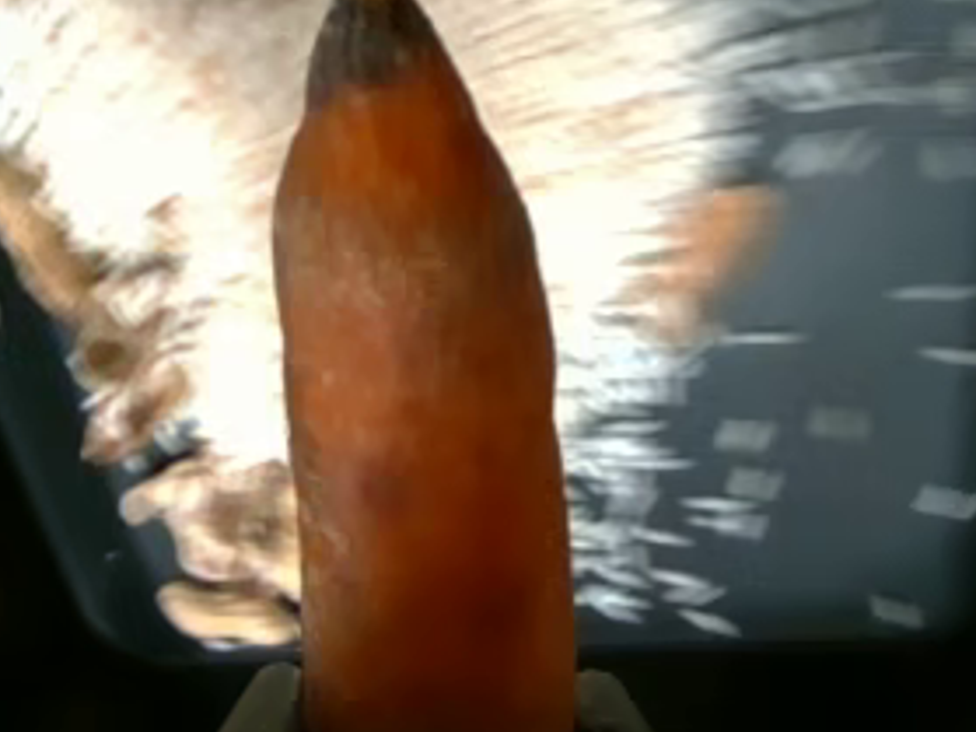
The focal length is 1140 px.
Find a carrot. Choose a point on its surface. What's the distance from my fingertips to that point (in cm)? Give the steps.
Where the fingertips would meet: at (426, 728), depth ≈ 9.5 cm
Carrot: at (414, 316), depth ≈ 7.2 cm
Forward = object depth - fingertip depth = 7.2 - 9.5 = -2.3 cm
Right of the fingertips ≈ 0.0 cm
Down from the fingertips ≈ -3.4 cm
Distance = sqrt(forward^2 + right^2 + down^2) = sqrt((-2.3)^2 + 0.0^2 + (-3.4)^2) = 4.1 cm
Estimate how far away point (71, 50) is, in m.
0.160
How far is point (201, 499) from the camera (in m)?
0.200
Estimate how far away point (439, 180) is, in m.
0.071
